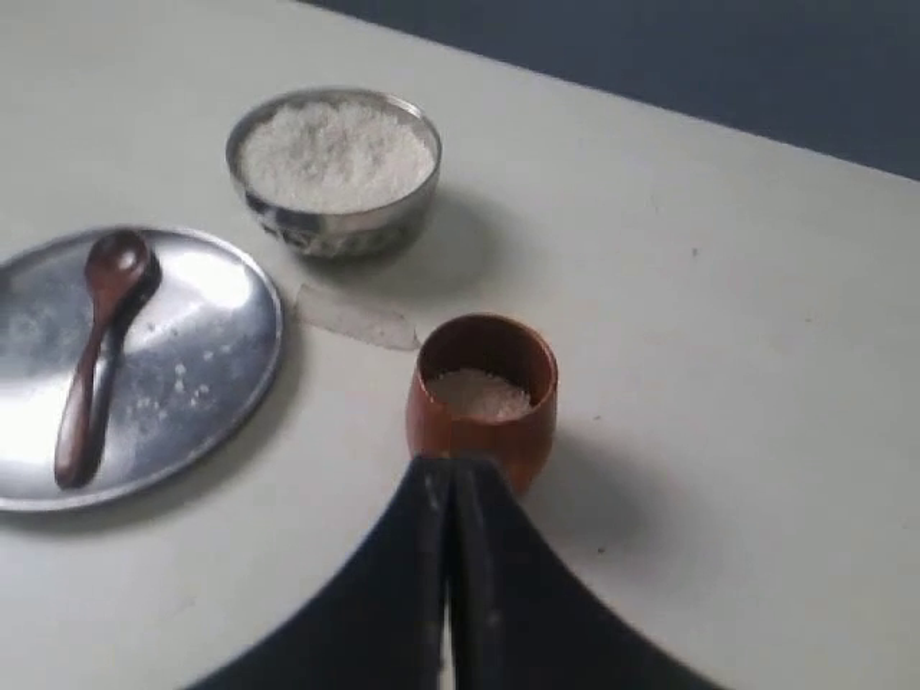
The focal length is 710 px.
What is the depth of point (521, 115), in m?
0.619
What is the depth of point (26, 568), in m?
0.332
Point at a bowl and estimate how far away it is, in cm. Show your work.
Pixel: (360, 233)
Edge pixels: (230, 172), (439, 172)
Size in pixels = 439 − 230 = 209 px
Actual size ≈ 13.0 cm
Distance = focal length × actual size / size in pixels = 710 × 13.0 / 209 = 44.2 cm
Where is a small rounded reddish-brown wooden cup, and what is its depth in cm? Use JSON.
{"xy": [490, 344], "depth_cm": 36.1}
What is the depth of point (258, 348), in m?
0.414
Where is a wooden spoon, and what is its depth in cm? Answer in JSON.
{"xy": [120, 259], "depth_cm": 45.1}
